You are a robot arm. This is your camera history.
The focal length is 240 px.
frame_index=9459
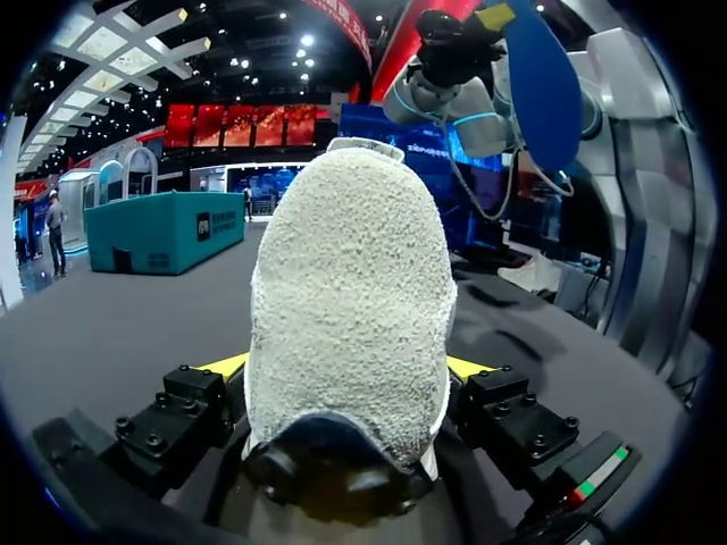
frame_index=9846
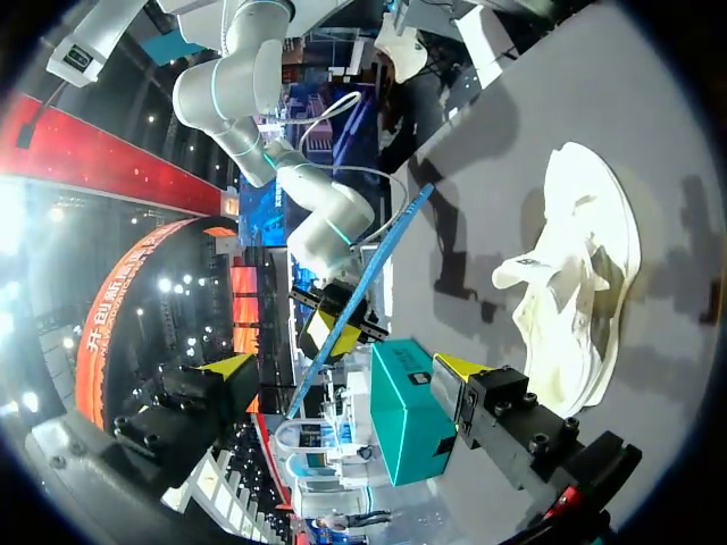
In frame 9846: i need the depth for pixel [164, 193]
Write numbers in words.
Three hundred forty-one centimetres
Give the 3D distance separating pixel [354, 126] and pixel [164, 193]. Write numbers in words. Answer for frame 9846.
Three hundred ninety centimetres
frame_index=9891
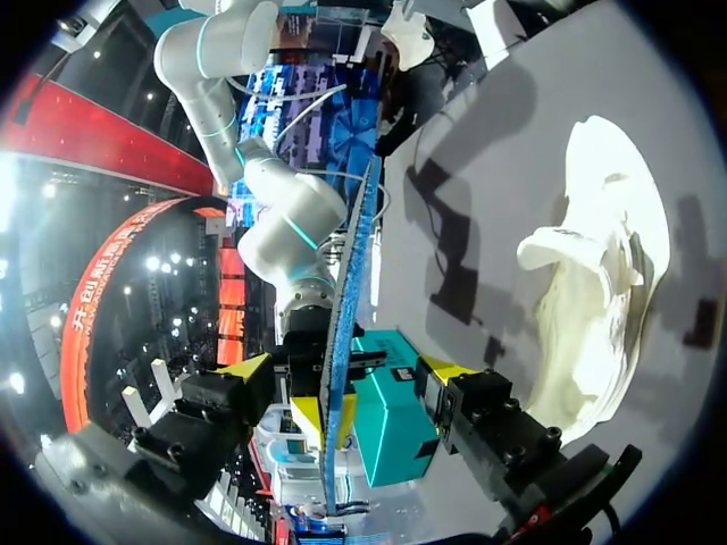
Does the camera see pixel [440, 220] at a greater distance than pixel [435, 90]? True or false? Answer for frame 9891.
False
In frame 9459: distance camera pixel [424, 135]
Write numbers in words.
Two hundred seventeen centimetres
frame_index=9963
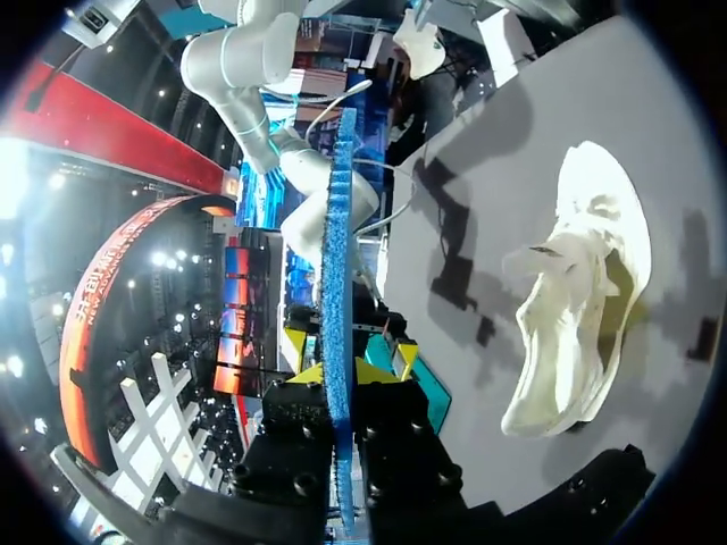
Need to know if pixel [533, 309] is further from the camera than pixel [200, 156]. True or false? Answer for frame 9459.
False
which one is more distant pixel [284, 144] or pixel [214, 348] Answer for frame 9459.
Pixel [284, 144]
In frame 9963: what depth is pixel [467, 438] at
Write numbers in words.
Thirty-three centimetres
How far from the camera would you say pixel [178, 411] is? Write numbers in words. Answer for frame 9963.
Four hundred three centimetres
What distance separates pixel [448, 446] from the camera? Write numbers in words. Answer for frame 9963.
Thirty-eight centimetres
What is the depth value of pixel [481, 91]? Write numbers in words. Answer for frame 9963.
One hundred thirty centimetres
